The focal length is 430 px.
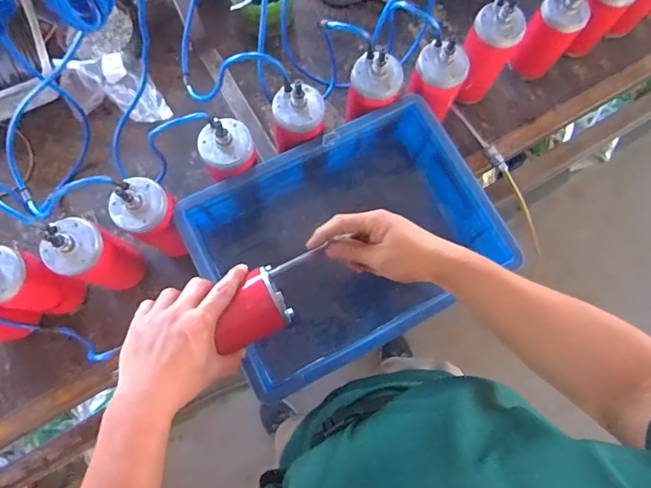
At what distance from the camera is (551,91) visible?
0.796 metres

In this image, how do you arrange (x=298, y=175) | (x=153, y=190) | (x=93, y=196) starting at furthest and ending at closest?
(x=93, y=196), (x=298, y=175), (x=153, y=190)

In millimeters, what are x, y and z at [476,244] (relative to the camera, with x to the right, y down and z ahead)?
(232, 0, 660)

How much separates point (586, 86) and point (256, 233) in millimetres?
687

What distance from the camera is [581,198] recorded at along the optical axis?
5.127 feet

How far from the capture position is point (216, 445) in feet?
4.689

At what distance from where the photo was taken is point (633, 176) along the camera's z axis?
152.0cm

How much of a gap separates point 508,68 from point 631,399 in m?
0.630

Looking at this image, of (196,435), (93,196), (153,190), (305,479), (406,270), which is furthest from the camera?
(196,435)

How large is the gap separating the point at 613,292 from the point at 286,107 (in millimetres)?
1716

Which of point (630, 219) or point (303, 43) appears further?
point (630, 219)

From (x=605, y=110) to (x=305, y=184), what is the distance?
1.360m

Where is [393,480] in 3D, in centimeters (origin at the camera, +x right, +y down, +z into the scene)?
(5.1, 17.7, 32.2)

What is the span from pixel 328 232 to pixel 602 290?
1701 mm

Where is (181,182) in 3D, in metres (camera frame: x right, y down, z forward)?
(-0.250, -0.107, 0.740)

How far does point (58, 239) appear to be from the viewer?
525 mm

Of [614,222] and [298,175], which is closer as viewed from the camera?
[298,175]

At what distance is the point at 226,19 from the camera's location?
2.530 ft

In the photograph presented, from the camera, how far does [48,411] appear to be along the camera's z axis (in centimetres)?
66.5

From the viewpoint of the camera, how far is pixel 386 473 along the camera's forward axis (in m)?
0.335

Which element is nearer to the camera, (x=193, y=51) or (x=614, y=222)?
(x=193, y=51)

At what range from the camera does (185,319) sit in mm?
442

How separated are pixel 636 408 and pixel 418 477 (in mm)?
225
